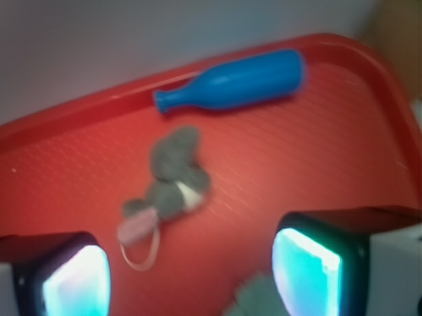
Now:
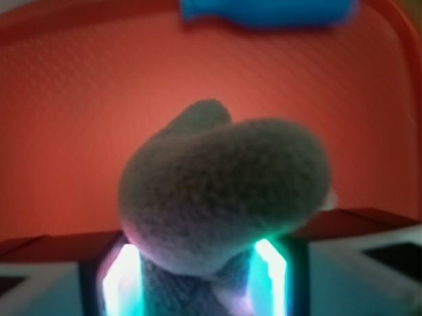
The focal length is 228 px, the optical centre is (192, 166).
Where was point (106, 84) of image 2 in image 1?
[103, 173]
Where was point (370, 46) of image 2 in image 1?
[335, 103]
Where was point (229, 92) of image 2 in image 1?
[209, 166]
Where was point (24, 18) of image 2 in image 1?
[34, 125]
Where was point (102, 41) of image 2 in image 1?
[99, 137]
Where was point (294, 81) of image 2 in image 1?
[267, 148]
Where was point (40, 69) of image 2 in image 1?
[49, 165]
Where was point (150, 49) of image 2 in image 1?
[138, 139]
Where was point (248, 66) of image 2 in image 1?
[222, 141]
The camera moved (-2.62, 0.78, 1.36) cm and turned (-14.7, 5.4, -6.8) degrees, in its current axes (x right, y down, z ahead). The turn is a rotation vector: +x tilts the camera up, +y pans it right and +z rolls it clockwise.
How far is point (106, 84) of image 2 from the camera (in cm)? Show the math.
In image 1: (103, 173)
Lens distortion: small
With the camera's turn undone = (103, 173) rotated by (14.7, -5.4, 6.8) degrees = (77, 100)
Shift in x = 77 - 106 = -29 px
Pixels from centre = 77 - 192 = -115 px
Depth = (focal length · move right - pixels from centre · move ahead) / shift = (228 · (-2.62) - (-115) · 1.36) / (-29) = (-597.36 - (-156.4)) / (-29) = -440.96 / (-29) = 15.2 cm
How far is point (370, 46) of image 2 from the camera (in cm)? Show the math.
In image 1: (335, 103)
Lens distortion: too large to triangulate
Estimated depth ≈ 15.2 cm
